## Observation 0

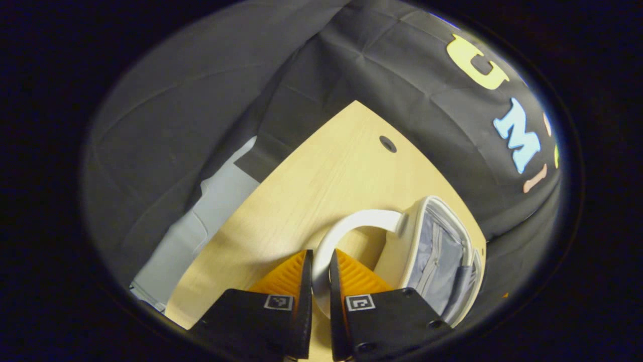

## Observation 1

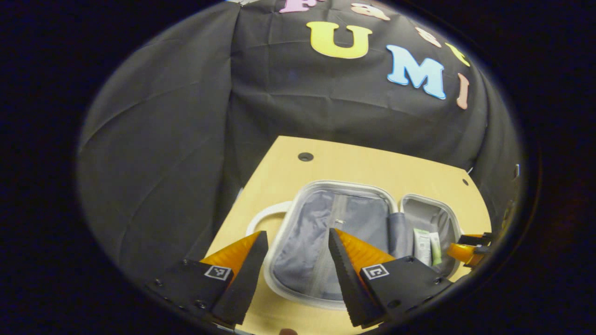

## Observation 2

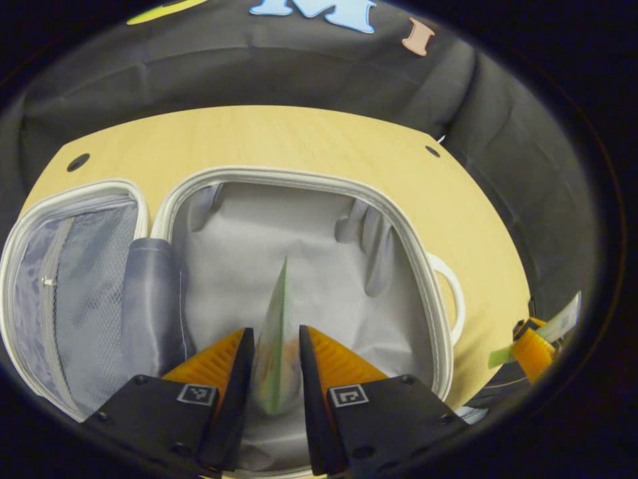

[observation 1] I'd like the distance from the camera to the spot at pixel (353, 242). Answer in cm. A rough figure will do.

Roughly 11cm from the viewpoint.

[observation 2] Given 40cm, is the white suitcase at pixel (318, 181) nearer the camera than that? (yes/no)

Yes.

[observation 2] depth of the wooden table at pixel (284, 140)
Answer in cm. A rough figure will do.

Close to 37cm.

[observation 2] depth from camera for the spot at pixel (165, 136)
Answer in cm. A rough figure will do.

The depth is 29cm.

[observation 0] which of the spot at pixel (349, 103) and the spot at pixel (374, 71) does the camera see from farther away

My answer is the spot at pixel (349, 103).

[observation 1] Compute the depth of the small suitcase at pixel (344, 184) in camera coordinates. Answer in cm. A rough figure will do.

It's roughly 34cm from the lens.

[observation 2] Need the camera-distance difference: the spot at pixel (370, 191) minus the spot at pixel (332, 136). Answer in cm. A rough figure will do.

Looks like -22cm.

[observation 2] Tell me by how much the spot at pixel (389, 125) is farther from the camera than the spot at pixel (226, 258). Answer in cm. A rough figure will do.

That's about 39cm.

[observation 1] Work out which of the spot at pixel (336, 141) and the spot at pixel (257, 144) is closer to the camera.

The nearer one is the spot at pixel (336, 141).

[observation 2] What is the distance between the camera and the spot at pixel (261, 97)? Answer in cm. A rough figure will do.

Around 56cm.

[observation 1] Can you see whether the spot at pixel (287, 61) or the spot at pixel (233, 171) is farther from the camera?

The spot at pixel (233, 171) is deeper.

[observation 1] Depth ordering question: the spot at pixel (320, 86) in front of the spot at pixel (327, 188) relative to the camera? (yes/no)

No.

